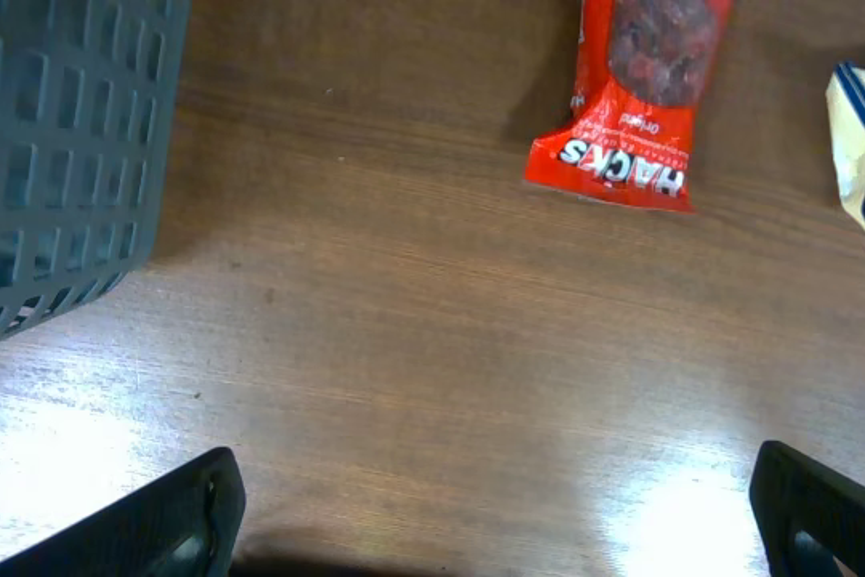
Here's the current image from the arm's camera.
**The red packet at (x=612, y=159), left of the hand or right of it?**
right

**tcp to the red packet at (x=612, y=159) along the approach axis, how far
(Unit: inches) Roughly is fine. Digits only.**
11

